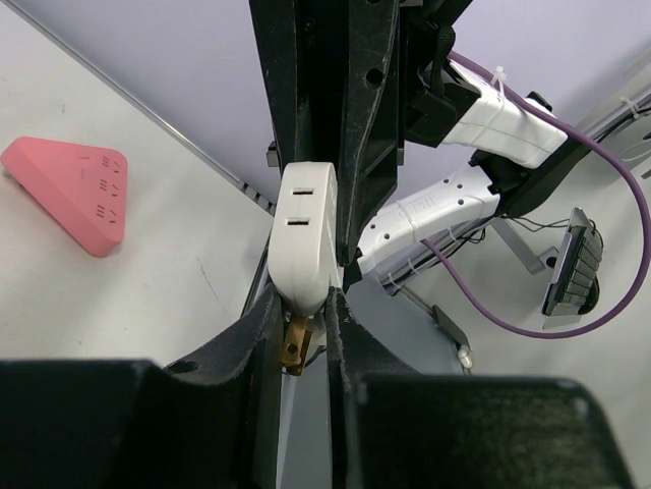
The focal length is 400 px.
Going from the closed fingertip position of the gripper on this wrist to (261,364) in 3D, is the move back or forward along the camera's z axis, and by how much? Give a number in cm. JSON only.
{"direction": "back", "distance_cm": 6.9}

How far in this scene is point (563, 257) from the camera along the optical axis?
601 millimetres

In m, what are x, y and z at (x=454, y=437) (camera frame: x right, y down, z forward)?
(0.010, 0.015, 0.031)

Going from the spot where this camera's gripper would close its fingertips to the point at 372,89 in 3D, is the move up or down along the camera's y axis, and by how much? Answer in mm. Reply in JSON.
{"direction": "up", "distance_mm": 85}

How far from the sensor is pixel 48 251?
386 mm

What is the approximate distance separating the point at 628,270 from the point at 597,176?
0.292 meters

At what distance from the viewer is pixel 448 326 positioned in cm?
96.5

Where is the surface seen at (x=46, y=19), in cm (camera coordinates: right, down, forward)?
(-45.5, -37.2, 64.6)

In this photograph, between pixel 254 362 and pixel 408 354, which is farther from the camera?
pixel 408 354

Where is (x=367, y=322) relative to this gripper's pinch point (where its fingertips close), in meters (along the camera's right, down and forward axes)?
(0.087, 0.121, 0.587)

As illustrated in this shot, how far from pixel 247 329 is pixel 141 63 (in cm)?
73.0

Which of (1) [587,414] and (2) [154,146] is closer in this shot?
(1) [587,414]

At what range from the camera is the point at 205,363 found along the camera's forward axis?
77mm

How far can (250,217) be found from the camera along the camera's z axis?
67.9cm

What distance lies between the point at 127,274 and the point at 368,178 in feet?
1.110

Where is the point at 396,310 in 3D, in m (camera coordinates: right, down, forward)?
(0.155, 0.135, 0.854)

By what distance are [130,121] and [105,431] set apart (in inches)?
26.32

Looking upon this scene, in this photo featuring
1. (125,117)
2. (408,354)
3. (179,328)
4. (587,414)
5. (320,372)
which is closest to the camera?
(587,414)

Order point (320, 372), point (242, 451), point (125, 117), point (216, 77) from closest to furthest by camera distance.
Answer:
point (242, 451) < point (320, 372) < point (125, 117) < point (216, 77)

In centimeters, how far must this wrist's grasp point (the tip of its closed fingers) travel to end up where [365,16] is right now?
11.7

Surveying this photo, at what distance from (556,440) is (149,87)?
2.628 feet

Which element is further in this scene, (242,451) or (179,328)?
(179,328)

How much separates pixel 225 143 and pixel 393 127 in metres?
0.607

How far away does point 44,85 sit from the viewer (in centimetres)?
52.2

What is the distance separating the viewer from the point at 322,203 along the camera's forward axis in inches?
5.22

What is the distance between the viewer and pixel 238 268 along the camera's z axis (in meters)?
0.574

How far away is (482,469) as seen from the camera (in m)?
0.030
